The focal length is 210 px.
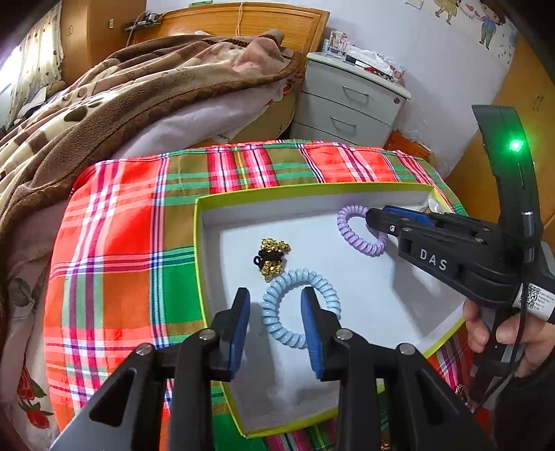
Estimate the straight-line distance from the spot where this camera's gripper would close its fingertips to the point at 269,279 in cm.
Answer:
1.6

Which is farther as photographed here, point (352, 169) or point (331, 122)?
point (331, 122)

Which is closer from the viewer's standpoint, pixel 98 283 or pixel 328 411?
pixel 328 411

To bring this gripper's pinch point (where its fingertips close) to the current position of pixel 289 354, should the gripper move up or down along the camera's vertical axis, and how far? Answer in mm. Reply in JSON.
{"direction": "down", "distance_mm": 39}

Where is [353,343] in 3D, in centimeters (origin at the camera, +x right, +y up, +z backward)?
(3.0, -4.0, -7.1)

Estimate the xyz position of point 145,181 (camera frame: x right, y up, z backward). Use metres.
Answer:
(-0.125, 0.056, -0.174)

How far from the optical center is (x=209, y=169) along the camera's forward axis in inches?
7.92

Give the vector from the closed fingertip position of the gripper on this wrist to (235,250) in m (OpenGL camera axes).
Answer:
(-0.029, 0.026, -0.026)

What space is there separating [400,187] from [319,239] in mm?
118

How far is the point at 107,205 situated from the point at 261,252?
0.154m

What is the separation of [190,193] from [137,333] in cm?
12.4

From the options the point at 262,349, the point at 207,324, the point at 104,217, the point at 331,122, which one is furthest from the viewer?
the point at 331,122

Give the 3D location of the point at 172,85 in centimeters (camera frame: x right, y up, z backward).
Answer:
(-21.0, 31.5, -31.9)

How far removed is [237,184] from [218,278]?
0.312 feet

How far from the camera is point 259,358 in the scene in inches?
4.59

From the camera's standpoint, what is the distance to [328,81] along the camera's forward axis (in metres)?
0.601

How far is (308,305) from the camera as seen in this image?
0.104m

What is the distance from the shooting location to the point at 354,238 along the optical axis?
0.174 m

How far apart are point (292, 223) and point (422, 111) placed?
4.162ft

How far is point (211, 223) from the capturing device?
0.514ft

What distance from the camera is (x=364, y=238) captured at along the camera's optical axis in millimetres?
181

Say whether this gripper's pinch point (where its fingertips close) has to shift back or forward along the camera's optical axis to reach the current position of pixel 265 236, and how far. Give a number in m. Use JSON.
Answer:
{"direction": "forward", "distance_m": 0.036}

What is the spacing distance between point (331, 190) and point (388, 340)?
0.430ft

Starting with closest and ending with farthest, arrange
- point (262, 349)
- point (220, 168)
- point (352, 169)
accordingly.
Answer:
point (262, 349) < point (220, 168) < point (352, 169)

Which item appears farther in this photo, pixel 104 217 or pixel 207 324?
pixel 104 217

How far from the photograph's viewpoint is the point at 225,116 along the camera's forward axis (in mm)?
395

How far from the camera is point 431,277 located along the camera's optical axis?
0.171m
